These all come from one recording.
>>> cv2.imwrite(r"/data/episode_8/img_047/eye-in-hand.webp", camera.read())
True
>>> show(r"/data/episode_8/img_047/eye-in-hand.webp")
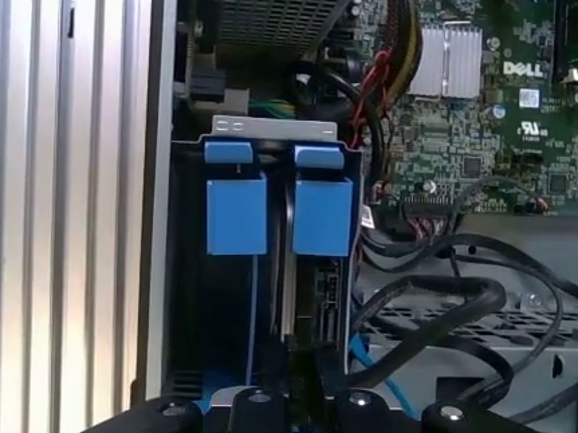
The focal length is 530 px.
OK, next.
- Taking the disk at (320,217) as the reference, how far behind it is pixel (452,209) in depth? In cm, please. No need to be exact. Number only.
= 15
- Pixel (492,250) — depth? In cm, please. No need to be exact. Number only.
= 36
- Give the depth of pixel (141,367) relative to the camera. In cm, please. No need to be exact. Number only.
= 17
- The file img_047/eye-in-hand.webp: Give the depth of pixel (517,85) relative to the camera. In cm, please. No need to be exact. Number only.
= 34
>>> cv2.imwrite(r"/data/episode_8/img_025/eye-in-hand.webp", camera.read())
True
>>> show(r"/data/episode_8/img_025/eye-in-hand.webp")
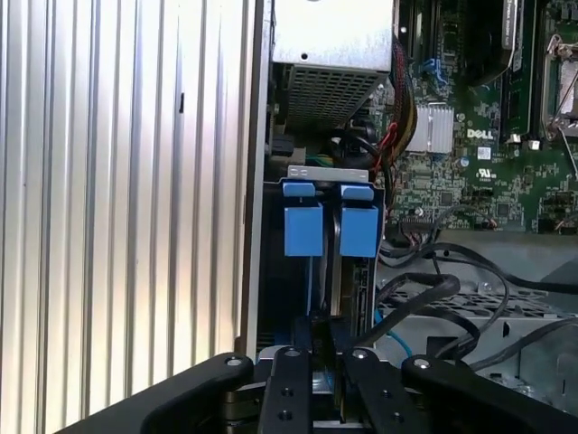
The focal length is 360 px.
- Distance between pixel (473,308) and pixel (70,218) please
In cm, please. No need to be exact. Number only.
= 36
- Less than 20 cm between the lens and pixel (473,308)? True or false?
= false
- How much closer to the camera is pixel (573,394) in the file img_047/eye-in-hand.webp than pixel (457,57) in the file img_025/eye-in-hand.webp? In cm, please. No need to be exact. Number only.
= 8
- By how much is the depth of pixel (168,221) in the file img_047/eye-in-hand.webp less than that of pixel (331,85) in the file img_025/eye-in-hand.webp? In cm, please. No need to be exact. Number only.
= 3
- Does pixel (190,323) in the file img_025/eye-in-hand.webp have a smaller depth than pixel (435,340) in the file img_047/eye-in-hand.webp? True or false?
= false
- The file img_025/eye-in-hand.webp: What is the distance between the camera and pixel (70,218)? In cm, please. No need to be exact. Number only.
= 32
